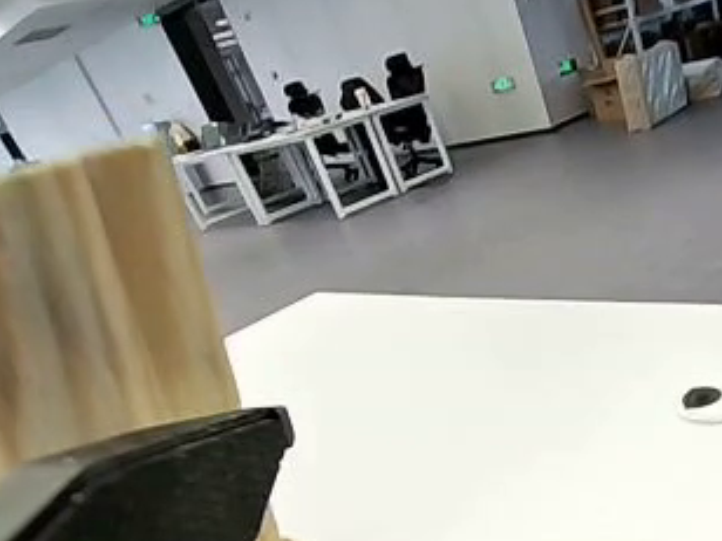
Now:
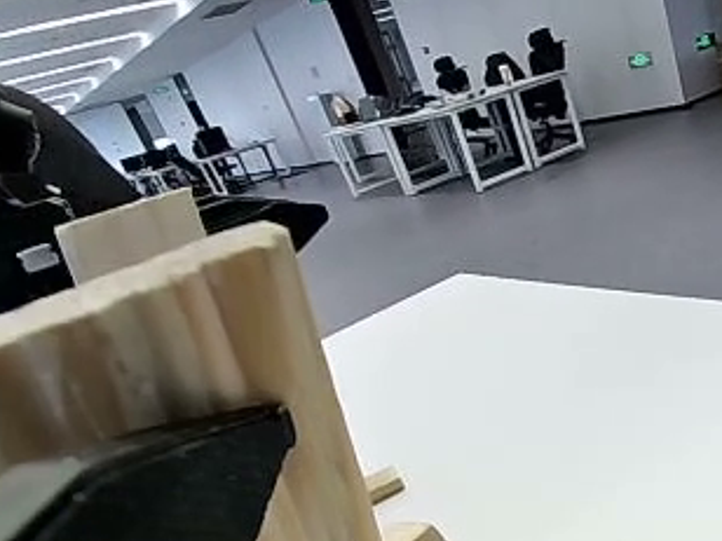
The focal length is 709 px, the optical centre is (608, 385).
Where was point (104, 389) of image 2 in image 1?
moved
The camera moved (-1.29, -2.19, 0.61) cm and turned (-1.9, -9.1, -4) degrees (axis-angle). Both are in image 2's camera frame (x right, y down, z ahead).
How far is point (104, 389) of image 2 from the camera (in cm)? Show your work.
Match in image 1: it moved, so can't triangulate
Depth: about 8.4 cm
